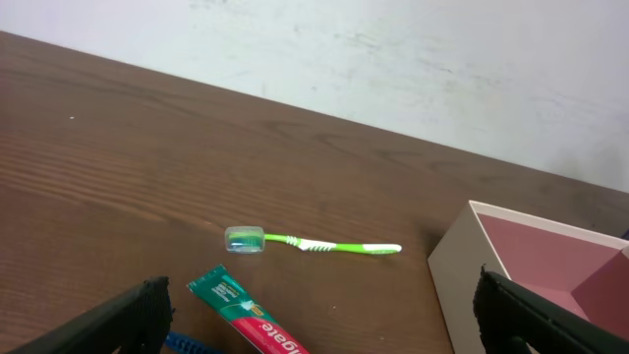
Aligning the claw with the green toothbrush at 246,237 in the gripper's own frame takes 7 cm left and 11 cm down.
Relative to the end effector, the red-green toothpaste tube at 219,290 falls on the left.
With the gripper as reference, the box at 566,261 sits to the right.
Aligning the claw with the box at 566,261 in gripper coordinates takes 28 cm right and 16 cm down.
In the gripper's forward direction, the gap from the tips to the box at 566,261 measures 20 cm.
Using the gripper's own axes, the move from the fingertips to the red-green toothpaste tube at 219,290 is 8 cm left, 12 cm down and 12 cm forward.
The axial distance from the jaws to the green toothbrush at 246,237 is 18 cm.
